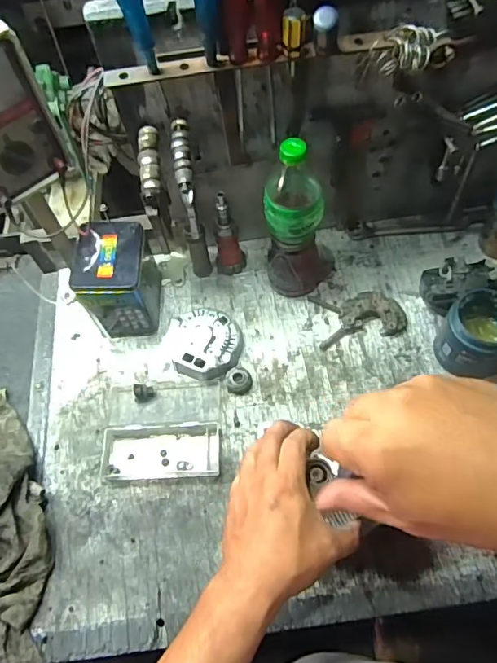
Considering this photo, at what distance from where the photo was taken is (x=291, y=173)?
0.606 m

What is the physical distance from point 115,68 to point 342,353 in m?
0.481

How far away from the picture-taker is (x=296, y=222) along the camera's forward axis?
637mm

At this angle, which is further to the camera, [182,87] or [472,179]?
[472,179]

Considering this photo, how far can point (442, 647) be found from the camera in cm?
129.8

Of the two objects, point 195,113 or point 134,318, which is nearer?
point 195,113

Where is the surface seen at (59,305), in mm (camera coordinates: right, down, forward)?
(-319, -45, 827)

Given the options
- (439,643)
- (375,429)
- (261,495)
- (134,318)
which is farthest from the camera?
(439,643)

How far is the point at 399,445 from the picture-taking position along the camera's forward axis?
0.252 meters

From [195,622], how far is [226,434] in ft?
1.008

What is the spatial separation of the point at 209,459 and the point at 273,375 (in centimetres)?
15.6

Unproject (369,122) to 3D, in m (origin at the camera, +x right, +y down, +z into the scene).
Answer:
(0.166, -0.286, 0.673)

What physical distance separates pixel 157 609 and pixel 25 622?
0.158 meters

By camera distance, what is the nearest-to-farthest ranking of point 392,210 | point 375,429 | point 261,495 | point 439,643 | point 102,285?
point 375,429 < point 261,495 < point 102,285 < point 392,210 < point 439,643

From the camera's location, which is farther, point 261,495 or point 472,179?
point 472,179

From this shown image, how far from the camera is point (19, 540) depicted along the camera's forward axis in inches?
23.80

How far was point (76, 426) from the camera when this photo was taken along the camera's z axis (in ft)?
2.342

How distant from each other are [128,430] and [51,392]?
151 mm

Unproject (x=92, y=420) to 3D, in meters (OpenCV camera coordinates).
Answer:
(-0.229, 0.131, 0.720)

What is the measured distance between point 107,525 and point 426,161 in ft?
2.275

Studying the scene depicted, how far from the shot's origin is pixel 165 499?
0.658m

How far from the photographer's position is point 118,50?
0.544 metres

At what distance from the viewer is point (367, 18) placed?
549mm
